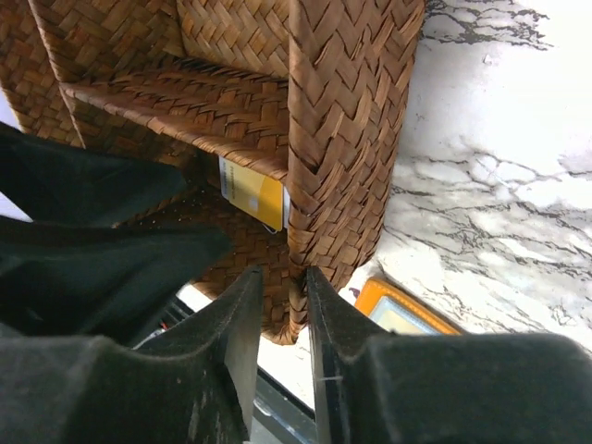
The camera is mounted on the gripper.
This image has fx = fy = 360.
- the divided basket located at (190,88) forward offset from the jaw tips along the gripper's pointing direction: 9 cm.
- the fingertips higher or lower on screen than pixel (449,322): Higher.
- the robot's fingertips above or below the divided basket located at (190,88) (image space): Below.
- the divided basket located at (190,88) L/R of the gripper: Left.
